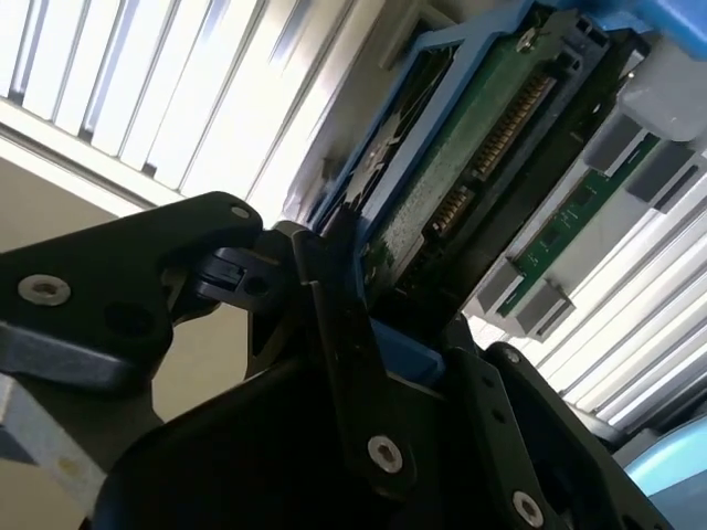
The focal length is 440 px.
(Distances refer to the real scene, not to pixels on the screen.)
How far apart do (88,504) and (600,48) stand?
0.128 meters

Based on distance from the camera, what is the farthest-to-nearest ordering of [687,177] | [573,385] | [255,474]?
1. [573,385]
2. [687,177]
3. [255,474]

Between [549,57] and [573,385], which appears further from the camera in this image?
[573,385]

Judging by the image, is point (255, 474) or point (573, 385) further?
point (573, 385)

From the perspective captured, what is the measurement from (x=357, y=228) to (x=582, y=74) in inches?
3.03

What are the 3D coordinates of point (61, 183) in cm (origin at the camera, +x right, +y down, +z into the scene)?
(-18.7, -5.1, 27.9)

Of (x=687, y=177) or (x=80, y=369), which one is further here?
(x=687, y=177)

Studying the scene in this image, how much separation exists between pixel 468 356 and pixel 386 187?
0.204 feet

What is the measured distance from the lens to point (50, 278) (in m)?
0.069

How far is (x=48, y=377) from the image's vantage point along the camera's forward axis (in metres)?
0.063

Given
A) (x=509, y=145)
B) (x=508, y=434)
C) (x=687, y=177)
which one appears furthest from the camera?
(x=687, y=177)

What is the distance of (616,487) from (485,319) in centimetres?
23.0

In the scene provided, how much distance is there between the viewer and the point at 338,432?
0.217 ft

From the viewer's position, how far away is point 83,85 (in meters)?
0.251

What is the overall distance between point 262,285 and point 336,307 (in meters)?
0.027

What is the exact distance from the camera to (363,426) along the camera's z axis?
0.069 meters

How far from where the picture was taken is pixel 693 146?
24.7cm

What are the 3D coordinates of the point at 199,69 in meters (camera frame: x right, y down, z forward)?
(-0.086, -0.109, 0.245)

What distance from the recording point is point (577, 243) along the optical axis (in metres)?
0.280

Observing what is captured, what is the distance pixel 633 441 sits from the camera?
13.95 inches

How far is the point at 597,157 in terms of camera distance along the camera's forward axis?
0.249m

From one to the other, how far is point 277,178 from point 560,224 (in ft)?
0.587

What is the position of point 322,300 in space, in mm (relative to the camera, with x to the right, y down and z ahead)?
(-6, 8, 94)
